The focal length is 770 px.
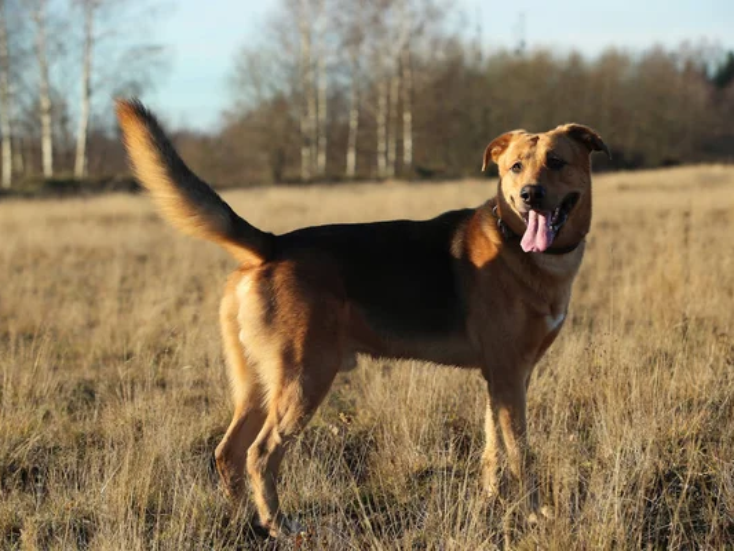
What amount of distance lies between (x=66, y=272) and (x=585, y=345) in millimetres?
7485

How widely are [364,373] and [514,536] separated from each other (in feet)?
7.57

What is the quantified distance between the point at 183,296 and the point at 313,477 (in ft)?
16.9

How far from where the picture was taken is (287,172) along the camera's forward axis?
39561mm

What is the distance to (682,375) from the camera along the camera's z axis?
4.88m

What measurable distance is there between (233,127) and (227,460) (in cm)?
3818

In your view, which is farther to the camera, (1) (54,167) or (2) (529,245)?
(1) (54,167)

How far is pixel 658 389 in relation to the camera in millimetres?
4714

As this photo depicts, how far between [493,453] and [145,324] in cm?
424

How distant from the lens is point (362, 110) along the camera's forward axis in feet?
129

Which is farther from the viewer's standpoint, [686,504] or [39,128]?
[39,128]

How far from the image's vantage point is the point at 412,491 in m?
3.81

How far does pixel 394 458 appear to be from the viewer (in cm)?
405

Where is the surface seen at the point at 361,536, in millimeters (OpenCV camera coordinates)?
(-24, 1123, 3316)

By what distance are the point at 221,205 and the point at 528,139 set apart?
1.69m

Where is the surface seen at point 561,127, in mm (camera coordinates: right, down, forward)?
(1054, -804, 4206)

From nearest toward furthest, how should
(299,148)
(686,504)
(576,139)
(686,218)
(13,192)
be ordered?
(686,504) < (576,139) < (686,218) < (13,192) < (299,148)

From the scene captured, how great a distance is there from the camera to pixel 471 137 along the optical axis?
138 feet

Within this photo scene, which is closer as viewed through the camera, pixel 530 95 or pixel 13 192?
pixel 13 192

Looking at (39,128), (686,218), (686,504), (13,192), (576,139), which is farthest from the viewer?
(39,128)

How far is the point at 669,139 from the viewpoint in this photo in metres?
48.6

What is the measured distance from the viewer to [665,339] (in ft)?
18.7

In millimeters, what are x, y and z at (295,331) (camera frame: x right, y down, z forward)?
(-329, 256, 3538)
